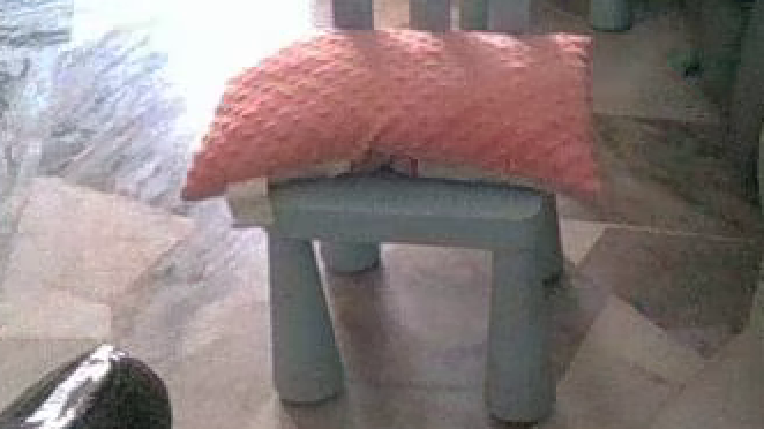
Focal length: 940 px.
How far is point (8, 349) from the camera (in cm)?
129.4
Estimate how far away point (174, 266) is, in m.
1.406
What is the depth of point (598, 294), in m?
1.304
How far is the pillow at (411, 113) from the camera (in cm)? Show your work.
Physical size ~ 39.5 cm
Opposite edges: (215, 115), (586, 113)
Size in the image = sqrt((586 - 215)**2 + (115 - 113)**2) = 371 px
Depth = focal length * physical size / size in the image = 940 * 39.5 / 371 = 100.1 cm
